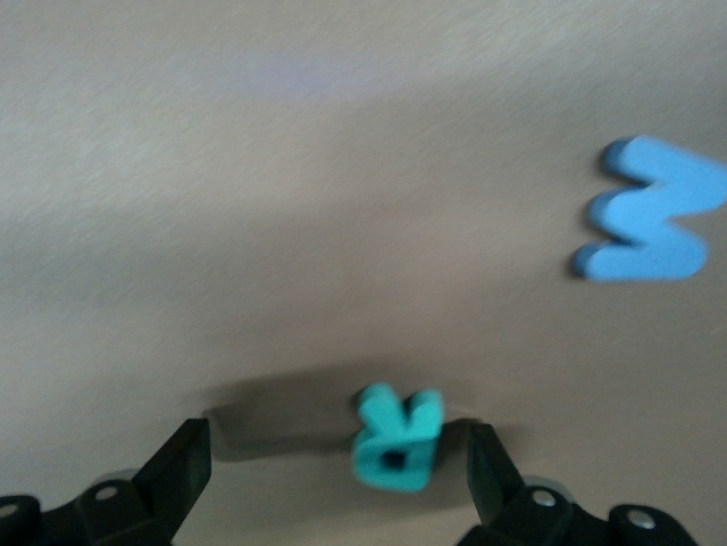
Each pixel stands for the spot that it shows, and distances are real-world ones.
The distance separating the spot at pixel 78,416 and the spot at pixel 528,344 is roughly 0.149m.
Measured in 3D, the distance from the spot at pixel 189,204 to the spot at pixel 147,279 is 0.027m.
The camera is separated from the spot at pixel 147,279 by 0.131m.
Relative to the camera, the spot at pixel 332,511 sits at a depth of 0.156m.
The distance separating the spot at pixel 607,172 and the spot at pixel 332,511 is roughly 0.142m.
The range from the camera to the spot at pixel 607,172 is 0.121m.
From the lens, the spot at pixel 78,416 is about 0.146m away.
